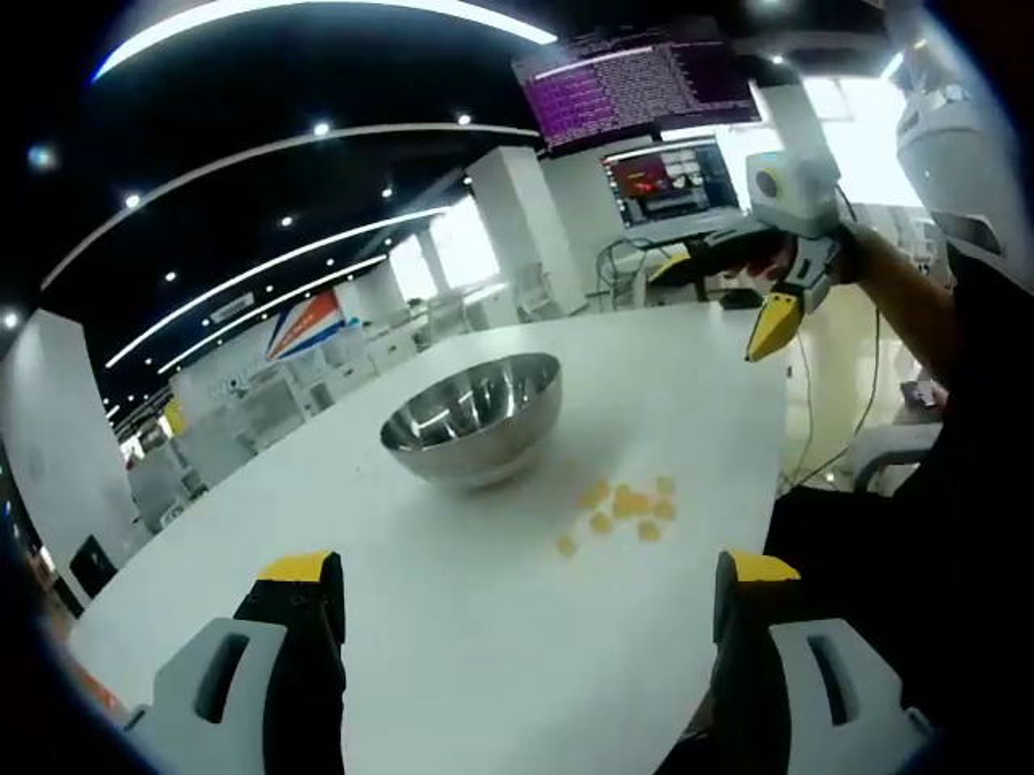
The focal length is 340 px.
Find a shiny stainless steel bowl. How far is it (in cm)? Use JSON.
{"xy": [472, 443], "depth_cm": 26.6}
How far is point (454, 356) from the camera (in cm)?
99.8
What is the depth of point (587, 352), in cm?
62.6
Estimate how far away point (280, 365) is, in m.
1.880
